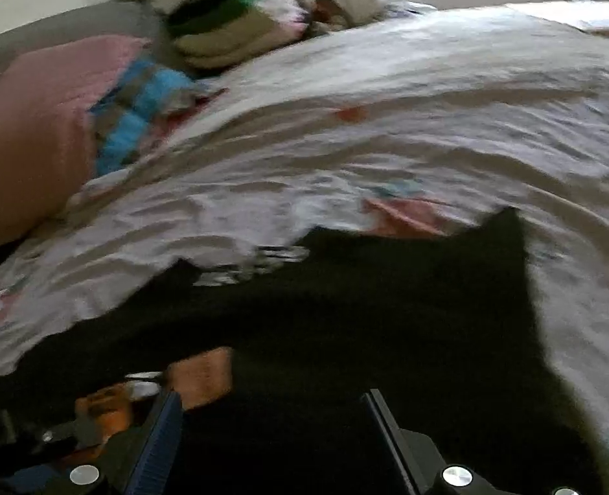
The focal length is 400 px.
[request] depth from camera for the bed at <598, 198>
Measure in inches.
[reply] 9.7 in
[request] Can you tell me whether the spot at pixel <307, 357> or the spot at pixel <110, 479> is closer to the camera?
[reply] The spot at pixel <110, 479>
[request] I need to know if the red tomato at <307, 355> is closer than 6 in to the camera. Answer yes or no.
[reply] Not in this picture
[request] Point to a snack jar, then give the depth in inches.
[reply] Not found
